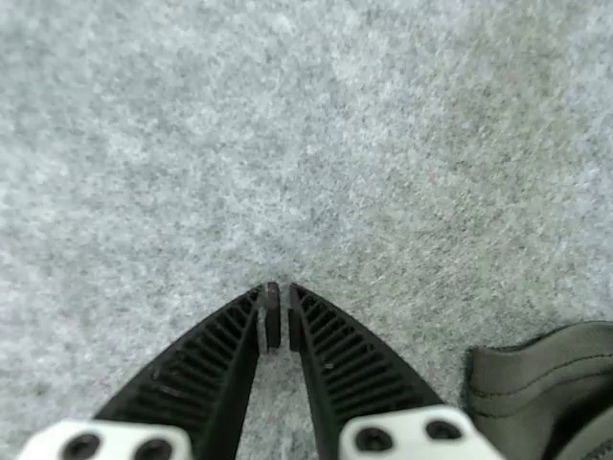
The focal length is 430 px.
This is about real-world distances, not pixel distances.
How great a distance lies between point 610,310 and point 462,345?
0.052 meters

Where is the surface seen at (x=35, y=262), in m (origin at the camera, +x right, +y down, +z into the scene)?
(-0.064, 0.009, 0.108)

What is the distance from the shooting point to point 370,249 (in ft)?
0.396

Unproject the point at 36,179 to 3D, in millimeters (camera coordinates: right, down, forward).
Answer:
(-62, -11, 105)

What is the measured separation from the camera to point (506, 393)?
131 mm

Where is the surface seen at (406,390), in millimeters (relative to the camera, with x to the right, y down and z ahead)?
(22, 32, 85)

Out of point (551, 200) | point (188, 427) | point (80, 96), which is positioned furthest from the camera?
point (551, 200)

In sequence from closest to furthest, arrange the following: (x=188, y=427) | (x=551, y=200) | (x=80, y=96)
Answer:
1. (x=188, y=427)
2. (x=80, y=96)
3. (x=551, y=200)

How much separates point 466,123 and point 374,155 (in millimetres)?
27

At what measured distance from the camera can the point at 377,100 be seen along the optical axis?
114 millimetres

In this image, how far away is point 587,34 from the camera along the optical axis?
0.120 meters

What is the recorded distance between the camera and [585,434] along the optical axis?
0.133m

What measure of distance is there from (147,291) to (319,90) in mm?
68

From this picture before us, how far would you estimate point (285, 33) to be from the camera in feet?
0.353

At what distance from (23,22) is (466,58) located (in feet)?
0.354

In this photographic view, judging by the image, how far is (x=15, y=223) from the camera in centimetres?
10.6

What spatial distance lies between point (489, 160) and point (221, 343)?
0.087m

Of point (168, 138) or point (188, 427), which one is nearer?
point (188, 427)

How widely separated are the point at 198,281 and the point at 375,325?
52mm

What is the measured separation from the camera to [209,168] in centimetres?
11.0

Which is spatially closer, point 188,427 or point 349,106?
point 188,427

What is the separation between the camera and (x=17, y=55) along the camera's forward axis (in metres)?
0.099
